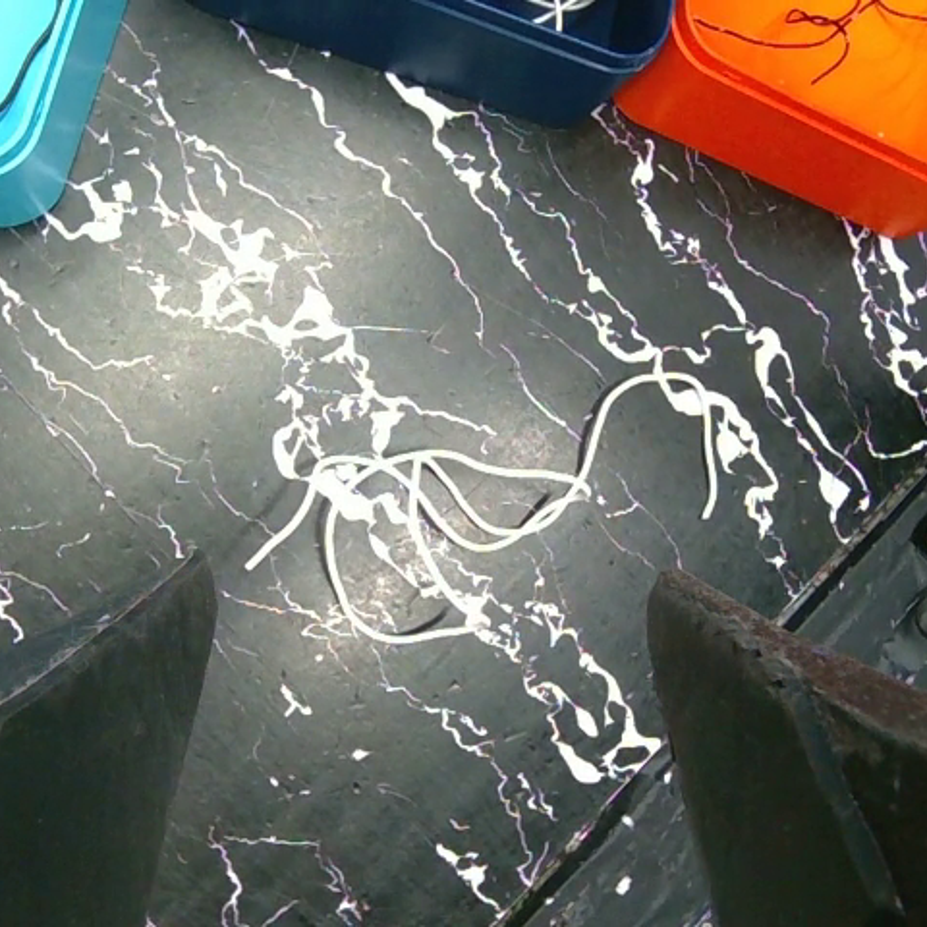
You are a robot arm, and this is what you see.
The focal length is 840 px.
Q: Is the dark blue tray at column 466, row 47 located on the left relative to the gripper in this image?
a) No b) Yes
A: a
Q: Is the orange tray at column 914, row 85 located on the left relative to the gripper in this image?
a) No b) Yes
A: a
Q: How far forward, along the gripper's axis, is the dark blue tray at column 466, row 47 from the tips of the jaws?
a) 23.6 cm b) 33.3 cm
A: a
Q: Looking down the gripper's axis, how far ahead of the tips is the orange tray at column 914, row 85?
a) 23.0 cm b) 45.4 cm c) 32.3 cm d) 16.4 cm
A: c
